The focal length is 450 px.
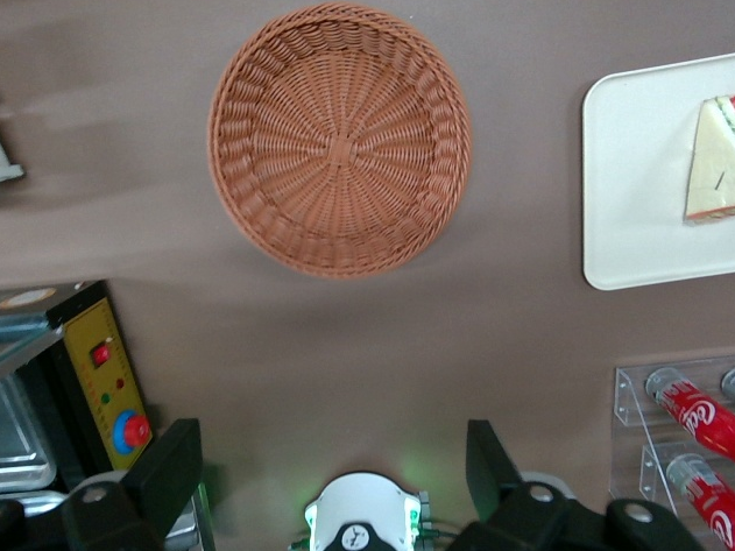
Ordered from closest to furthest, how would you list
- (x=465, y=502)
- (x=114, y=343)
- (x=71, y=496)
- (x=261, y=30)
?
(x=71, y=496) < (x=261, y=30) < (x=114, y=343) < (x=465, y=502)

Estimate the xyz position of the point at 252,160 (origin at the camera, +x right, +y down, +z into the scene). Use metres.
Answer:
(-0.139, -0.139, 0.545)

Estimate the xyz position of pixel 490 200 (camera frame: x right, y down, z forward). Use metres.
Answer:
(0.155, -0.094, 0.568)

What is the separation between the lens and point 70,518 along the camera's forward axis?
0.097 meters

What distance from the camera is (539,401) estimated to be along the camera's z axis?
661mm

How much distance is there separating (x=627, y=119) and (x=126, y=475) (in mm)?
604

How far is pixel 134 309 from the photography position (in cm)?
62.9

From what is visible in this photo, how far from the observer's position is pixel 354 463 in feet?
2.315

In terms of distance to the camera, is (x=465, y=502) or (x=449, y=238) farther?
(x=465, y=502)

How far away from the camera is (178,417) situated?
2.251 feet

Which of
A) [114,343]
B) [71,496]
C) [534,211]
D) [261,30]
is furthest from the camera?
[114,343]

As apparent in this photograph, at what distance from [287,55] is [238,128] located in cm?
9.7

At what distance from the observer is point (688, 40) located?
1.655ft

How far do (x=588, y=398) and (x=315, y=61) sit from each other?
591 millimetres

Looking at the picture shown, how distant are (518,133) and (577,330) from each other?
0.924ft

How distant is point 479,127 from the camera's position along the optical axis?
1.770 ft

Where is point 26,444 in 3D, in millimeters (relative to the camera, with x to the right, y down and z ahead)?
(-399, 198, 527)

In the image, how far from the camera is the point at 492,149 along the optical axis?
21.56 inches

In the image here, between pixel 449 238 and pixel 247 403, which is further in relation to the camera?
pixel 247 403

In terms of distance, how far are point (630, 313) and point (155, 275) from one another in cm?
65.0

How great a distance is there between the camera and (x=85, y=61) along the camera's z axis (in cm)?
52.8

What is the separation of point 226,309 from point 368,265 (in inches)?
8.66

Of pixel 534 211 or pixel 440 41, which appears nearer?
pixel 440 41
